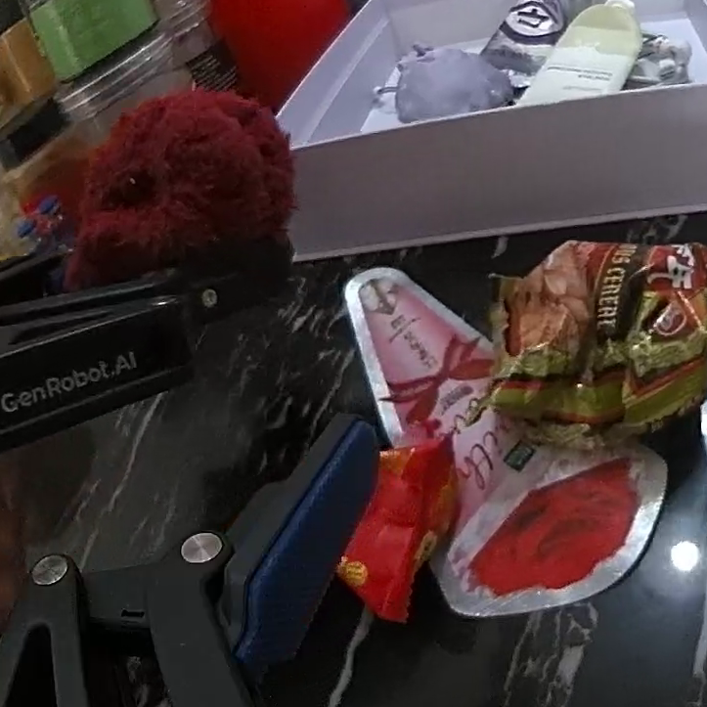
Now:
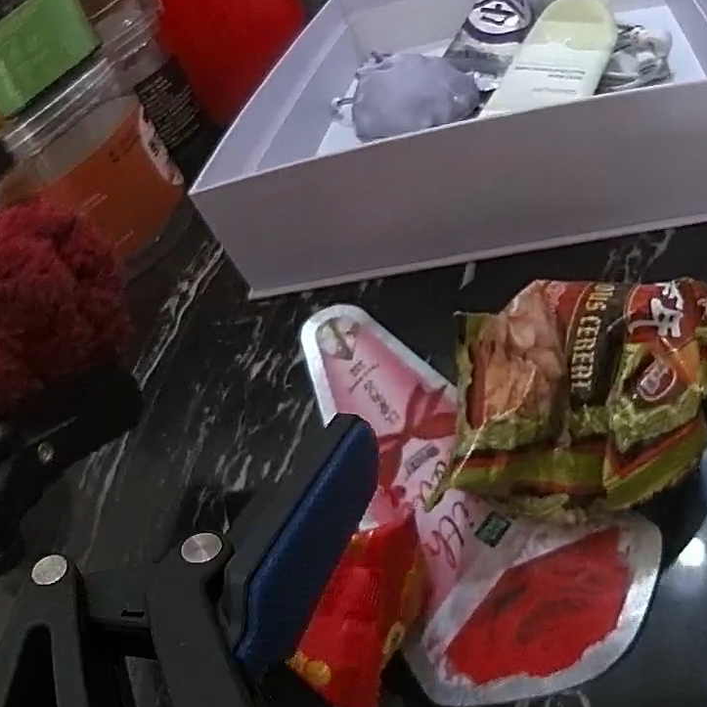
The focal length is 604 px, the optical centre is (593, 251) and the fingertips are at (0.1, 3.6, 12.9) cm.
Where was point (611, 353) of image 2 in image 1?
[632, 298]
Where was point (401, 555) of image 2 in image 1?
[437, 474]
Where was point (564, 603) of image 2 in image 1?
[579, 523]
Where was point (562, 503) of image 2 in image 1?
[583, 431]
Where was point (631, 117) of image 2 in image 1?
[651, 111]
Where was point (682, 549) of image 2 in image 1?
[684, 479]
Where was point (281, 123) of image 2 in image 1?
[327, 106]
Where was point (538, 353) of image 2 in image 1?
[569, 300]
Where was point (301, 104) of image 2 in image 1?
[345, 90]
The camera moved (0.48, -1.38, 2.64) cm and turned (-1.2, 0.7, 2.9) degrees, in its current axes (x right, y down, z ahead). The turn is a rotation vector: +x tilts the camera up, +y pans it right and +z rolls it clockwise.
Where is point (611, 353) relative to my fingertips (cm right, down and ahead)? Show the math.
In image 1: (632, 298)
Lens distortion: small
Corrected for the turn = (632, 298) rotated by (1.2, -0.7, -2.9) degrees = (627, 283)
Parallax in y = 283 - 353 = -70 px
Pixels from centre = 283 - 251 = 32 px
Depth = (focal length × move down - pixels from centre × move ahead) / parallax = (604 × (-1.38) - 32 × 2.64) / (-70) = (-833.52 - 84.48) / (-70) = -918 / (-70) = 13.1 cm
Right of the camera = (x - centre x) × depth / focal length = (611 - 593) × 13.1 / 604 = 0.4 cm
Down from the camera = (y - centre y) × depth / focal length = (353 - 251) × 13.1 / 604 = 2.2 cm
From the fingertips = (right, down, depth) - fingertips = (0.4, 2.2, 13.1) - (0.1, 3.6, 12.9) = (0.3, -1.4, 0.2) cm
Would closing now pinch that exact spot? maybe
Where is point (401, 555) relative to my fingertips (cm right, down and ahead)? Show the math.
In image 1: (437, 474)
Lens distortion: too large to triangulate
Estimated depth ≈ 12.5 cm
Right of the camera ≈ -4.6 cm
Down from the camera ≈ 7.2 cm
From the fingertips = (right, down, depth) - fingertips = (-4.6, 7.2, 12.5) - (0.1, 3.6, 12.9) = (-4.7, 3.6, -0.4) cm
Would closing now pinch that exact spot? no
